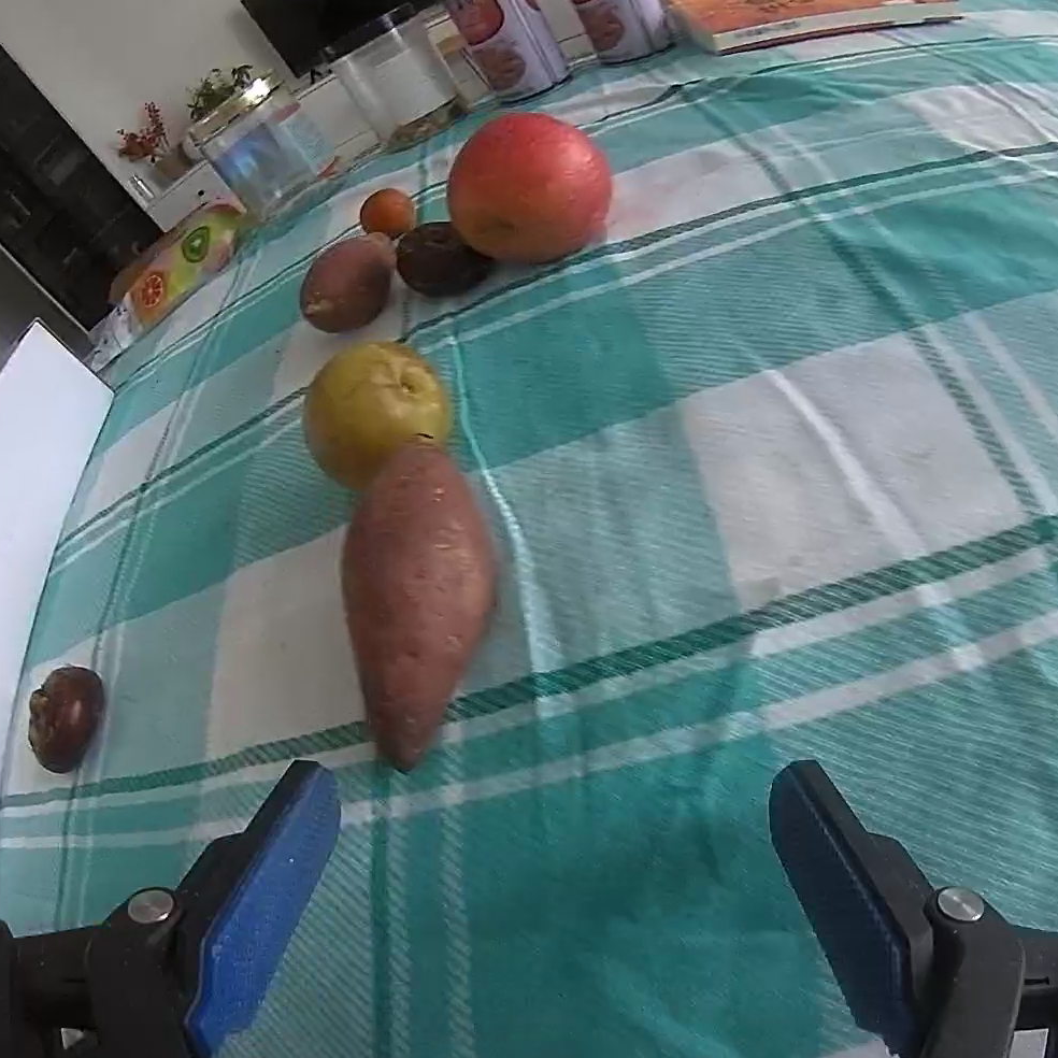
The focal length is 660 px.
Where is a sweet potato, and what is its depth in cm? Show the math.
Location: (418, 549)
Edges: (346, 616), (492, 593)
Size in the image = sqrt((492 - 346)^2 + (616 - 593)^2) = 148 px
Real size: about 3.7 cm
Depth = focal length * real size / size in the image = 660 * 3.7 / 148 = 16.5 cm
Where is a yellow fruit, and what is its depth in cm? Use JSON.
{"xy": [376, 399], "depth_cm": 18.6}
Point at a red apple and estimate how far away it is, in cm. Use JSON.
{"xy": [531, 186], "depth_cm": 21.5}
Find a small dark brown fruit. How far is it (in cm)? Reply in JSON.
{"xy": [66, 710], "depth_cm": 21.7}
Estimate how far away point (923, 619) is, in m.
0.130
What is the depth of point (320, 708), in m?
0.185
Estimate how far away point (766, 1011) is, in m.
0.105
